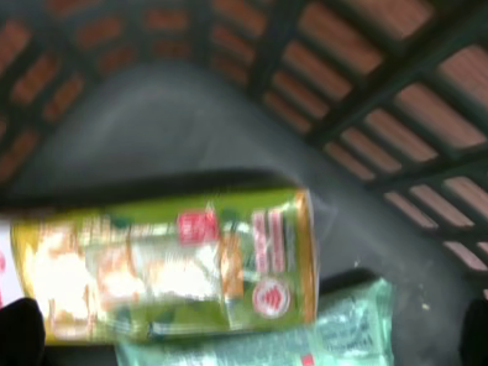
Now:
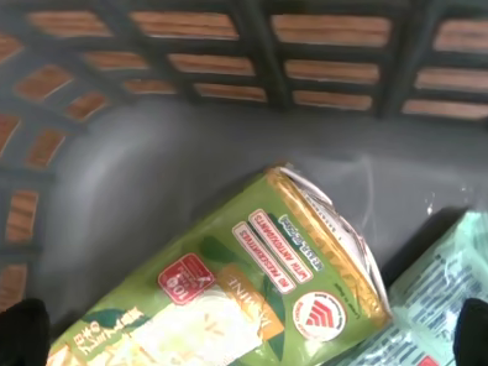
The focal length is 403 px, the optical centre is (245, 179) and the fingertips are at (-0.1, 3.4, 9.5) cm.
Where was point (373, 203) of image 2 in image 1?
[324, 239]
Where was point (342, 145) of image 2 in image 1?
[331, 191]
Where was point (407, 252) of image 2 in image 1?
[326, 283]
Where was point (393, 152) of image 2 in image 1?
[357, 214]
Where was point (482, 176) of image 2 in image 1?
[398, 260]
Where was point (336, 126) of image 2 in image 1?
[336, 176]
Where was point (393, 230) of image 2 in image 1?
[326, 264]
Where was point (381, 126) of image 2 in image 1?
[363, 195]
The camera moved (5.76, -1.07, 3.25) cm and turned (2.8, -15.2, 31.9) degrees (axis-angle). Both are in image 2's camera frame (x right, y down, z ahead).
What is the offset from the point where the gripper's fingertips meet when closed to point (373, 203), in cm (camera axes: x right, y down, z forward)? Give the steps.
In image 1: (324, 239)
Lens distortion: small
Corrected for the turn = (324, 239) rotated by (-2.8, 15.2, -31.9) degrees = (468, 178)
Shift in x = 468 − 373 = 95 px
Pixels from centre = 468 − 245 = 223 px
Depth = (focal length × move right − pixels from centre × move ahead) / shift = (403 × 5.76 − 223 × 3.25) / 95 = (2321.28 − 724.75) / 95 = 1596.53 / 95 = 16.8 cm
Right of the camera = (x − centre x) × depth / focal length = (373 − 245) × 16.8 / 403 = 5.3 cm
Down from the camera = (y − centre y) × depth / focal length = (203 − 179) × 16.8 / 403 = 1.0 cm
Offset = (right, down, depth) − fingertips = (5.3, 1.0, 16.8) − (-0.1, 3.4, 9.5) = (5.4, -2.4, 7.3) cm
If I closed now, would that point be between the fingertips? no
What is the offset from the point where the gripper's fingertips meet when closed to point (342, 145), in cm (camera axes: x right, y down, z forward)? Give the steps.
In image 1: (331, 191)
Lens distortion: small
Corrected for the turn = (331, 191) rotated by (-2.8, 15.2, -31.9) degrees = (445, 129)
Shift in x = 445 − 342 = 103 px
Pixels from centre = 445 − 245 = 200 px
Depth = (focal length × move right − pixels from centre × move ahead) / shift = (403 × 5.76 − 200 × 3.25) / 103 = (2321.28 − 650) / 103 = 1671.28 / 103 = 16.2 cm
Right of the camera = (x − centre x) × depth / focal length = (342 − 245) × 16.2 / 403 = 3.9 cm
Down from the camera = (y − centre y) × depth / focal length = (145 − 179) × 16.2 / 403 = -1.4 cm
Offset = (right, down, depth) − fingertips = (3.9, -1.4, 16.2) − (-0.1, 3.4, 9.5) = (4.0, -4.8, 6.7) cm
If I closed now, would that point be between the fingertips? no
